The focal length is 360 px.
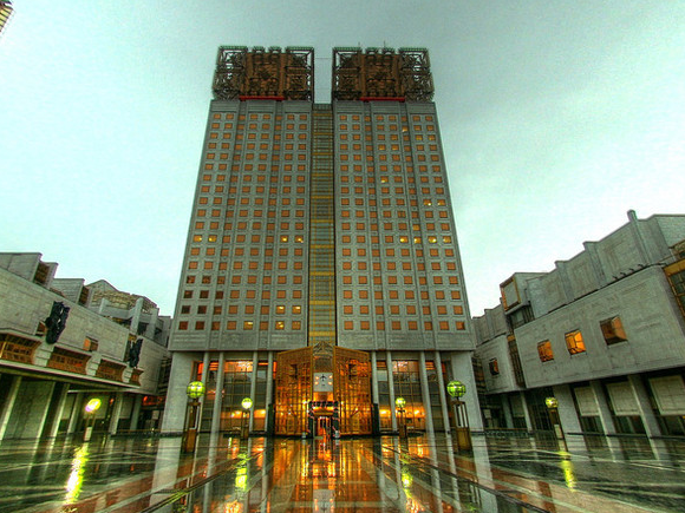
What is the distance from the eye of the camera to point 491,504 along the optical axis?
735 cm

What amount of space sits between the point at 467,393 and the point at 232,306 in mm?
31784

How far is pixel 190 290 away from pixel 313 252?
17.5 meters

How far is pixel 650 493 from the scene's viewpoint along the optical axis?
8.45 meters

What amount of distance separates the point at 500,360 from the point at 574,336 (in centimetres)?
1359

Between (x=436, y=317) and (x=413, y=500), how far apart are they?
39807mm

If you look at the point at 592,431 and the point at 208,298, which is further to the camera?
the point at 208,298

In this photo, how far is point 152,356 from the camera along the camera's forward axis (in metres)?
49.3

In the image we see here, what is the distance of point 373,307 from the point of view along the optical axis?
46.4 meters

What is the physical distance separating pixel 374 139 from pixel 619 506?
191 ft

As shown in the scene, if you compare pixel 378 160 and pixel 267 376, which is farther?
pixel 378 160

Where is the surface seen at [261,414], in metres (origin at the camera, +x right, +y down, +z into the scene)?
(-9.89, 19.22, 40.18)

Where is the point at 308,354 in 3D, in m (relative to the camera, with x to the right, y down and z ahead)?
(-3.79, 10.70, 36.60)

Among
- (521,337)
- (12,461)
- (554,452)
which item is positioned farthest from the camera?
(521,337)

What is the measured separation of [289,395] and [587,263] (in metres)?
34.1

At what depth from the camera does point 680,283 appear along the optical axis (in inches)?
1068

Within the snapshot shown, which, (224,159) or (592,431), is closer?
(592,431)

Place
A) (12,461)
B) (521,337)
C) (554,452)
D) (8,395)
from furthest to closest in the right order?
(521,337)
(8,395)
(554,452)
(12,461)

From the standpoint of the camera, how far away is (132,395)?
156 feet

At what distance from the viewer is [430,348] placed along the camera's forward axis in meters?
44.1

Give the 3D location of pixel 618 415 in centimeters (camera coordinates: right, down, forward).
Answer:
(2397, 1435, 3140)

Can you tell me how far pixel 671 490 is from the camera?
8.90m

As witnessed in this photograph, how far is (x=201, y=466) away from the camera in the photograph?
1271 centimetres
